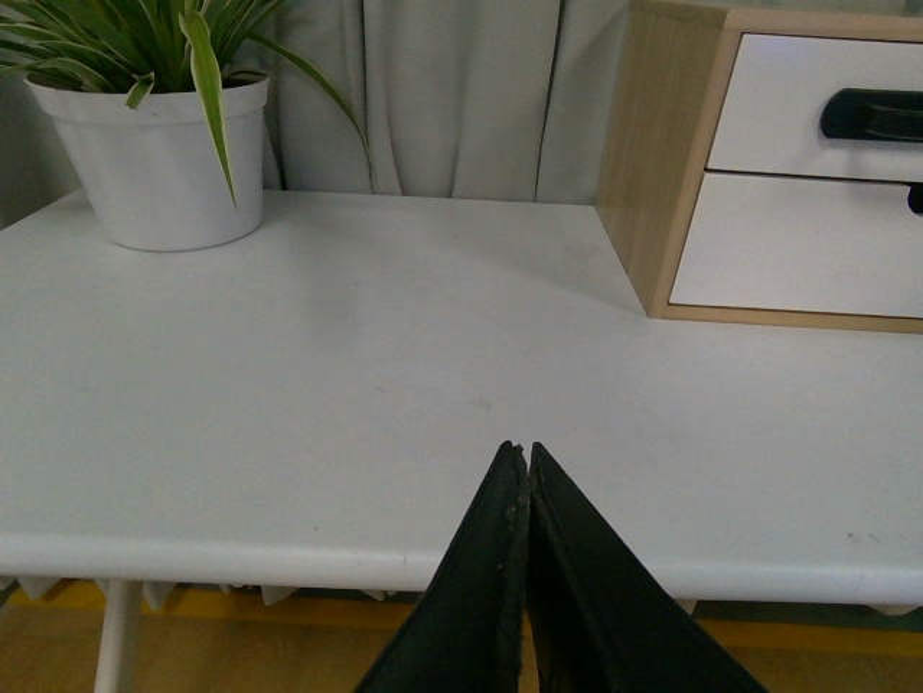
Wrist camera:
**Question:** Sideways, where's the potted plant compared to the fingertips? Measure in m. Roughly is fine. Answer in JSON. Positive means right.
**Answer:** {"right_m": -0.23}

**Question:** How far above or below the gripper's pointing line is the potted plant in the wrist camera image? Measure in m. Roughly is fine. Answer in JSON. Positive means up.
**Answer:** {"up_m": 0.02}

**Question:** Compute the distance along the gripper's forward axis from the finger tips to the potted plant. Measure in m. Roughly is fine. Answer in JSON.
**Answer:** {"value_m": 0.37}

